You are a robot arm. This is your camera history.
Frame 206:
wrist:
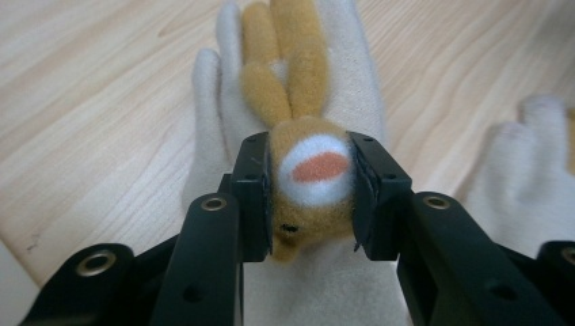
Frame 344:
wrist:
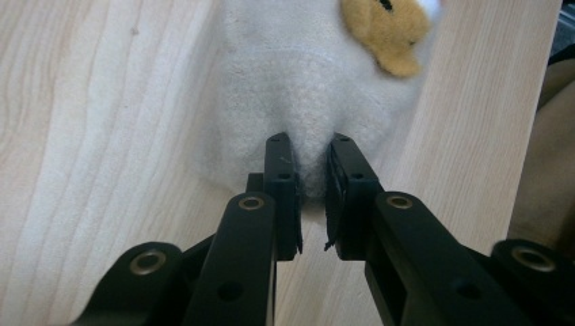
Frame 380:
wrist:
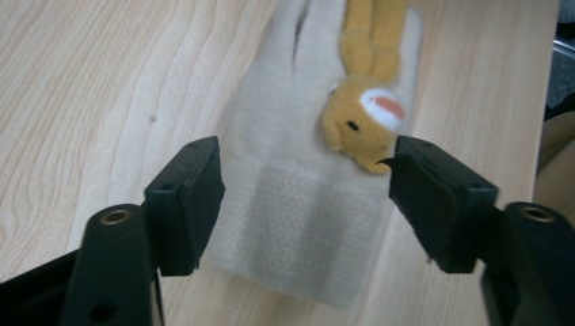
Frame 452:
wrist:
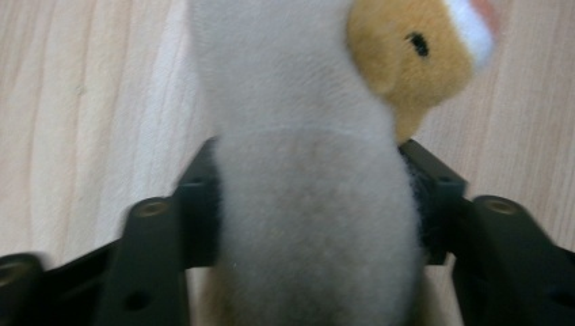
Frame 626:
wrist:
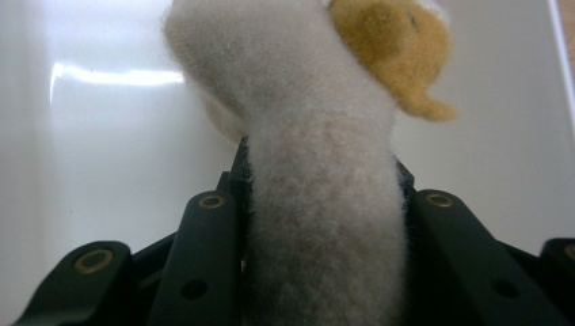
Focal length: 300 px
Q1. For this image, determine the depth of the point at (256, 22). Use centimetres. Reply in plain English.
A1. Depth: 8.5 centimetres.

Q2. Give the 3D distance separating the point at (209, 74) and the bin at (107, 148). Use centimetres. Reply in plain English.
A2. Close to 8.2 centimetres.

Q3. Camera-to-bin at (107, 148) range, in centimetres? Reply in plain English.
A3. Its depth is about 14.1 centimetres.

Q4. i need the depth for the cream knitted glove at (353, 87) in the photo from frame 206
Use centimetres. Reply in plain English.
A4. Maybe 13.1 centimetres.

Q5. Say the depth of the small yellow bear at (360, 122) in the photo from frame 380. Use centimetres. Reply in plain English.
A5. Depth: 12.9 centimetres.

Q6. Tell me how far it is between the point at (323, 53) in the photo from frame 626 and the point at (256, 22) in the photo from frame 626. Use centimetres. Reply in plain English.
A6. That's roughly 2.1 centimetres.

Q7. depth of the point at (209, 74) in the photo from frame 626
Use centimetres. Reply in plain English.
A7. Depth: 9.2 centimetres.

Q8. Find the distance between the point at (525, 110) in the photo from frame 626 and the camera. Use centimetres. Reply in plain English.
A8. 24.6 centimetres from the camera.

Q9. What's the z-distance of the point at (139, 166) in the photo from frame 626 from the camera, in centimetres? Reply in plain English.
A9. Roughly 14.5 centimetres.

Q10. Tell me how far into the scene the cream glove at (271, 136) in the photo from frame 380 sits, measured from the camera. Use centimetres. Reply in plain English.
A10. 14.9 centimetres.

